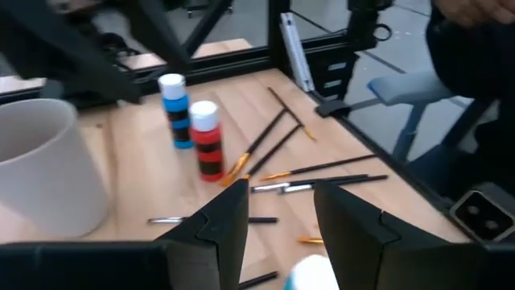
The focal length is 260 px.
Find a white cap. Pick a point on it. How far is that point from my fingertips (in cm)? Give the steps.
Where the fingertips would meet: at (283, 192), depth ≈ 11.0 cm
White cap: at (203, 109), depth ≈ 26.7 cm
Forward = object depth - fingertip depth = 26.7 - 11.0 = 15.7 cm
Right of the fingertips ≈ -6.8 cm
Down from the fingertips ≈ -5.8 cm
Total distance = √(forward² + right² + down²) = √(15.7² + (-6.8)² + (-5.8)²) = 18.1 cm
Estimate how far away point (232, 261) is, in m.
0.08
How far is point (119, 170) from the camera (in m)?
0.33
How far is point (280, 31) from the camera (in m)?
0.50
